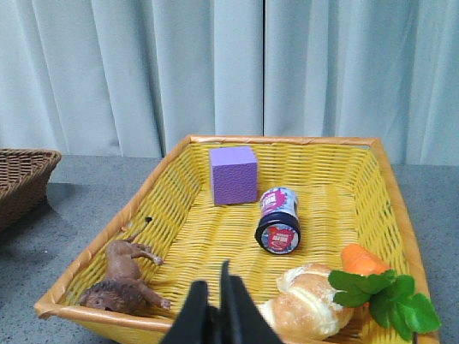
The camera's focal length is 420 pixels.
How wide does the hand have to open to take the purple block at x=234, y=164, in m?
Approximately 0.062 metres
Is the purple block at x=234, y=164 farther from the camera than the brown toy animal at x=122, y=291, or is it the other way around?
The purple block
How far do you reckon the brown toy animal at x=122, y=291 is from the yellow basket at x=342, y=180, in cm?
Approximately 37.9 centimetres
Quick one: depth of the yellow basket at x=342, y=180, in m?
Approximately 0.607 metres
